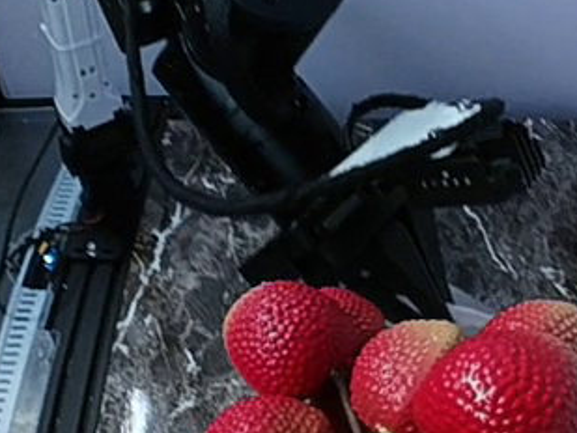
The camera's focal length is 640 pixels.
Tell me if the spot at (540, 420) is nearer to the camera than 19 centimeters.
Yes.
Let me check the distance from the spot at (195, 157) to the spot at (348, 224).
~57.4 centimeters.
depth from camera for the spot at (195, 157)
~82.7 centimeters.
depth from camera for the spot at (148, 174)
~80.1 centimeters.
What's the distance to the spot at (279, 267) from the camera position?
~29.0 centimeters.
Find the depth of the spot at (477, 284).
~66.6 centimeters.
